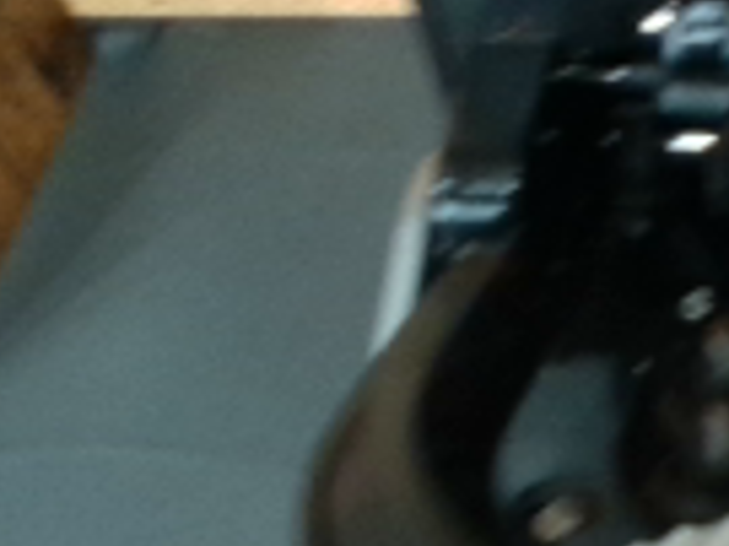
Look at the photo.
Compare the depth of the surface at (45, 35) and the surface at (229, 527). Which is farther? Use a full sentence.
Of the surface at (45, 35) and the surface at (229, 527), the camera is farther from the surface at (45, 35).
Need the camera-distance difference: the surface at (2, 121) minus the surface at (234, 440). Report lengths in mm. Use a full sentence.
The distance from the camera to the surface at (2, 121) exceeds that to the surface at (234, 440) by 107 millimeters.
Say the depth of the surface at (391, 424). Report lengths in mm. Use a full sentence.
The camera sees the surface at (391, 424) at a depth of 165 millimeters.
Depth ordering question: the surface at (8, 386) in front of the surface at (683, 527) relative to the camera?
no
